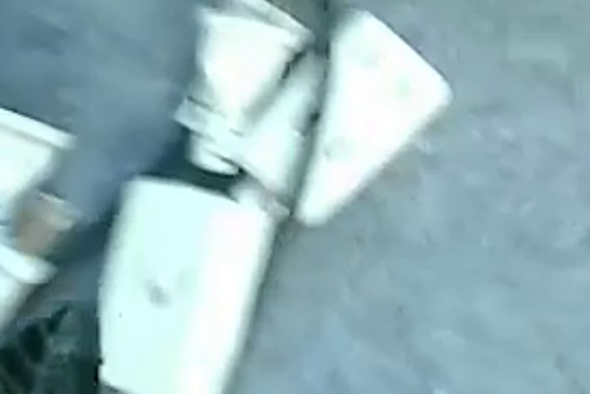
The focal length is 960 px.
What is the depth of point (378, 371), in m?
0.242
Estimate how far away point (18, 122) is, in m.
0.236
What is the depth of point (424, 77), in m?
0.232
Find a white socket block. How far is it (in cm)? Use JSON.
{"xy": [188, 248], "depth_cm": 21.7}
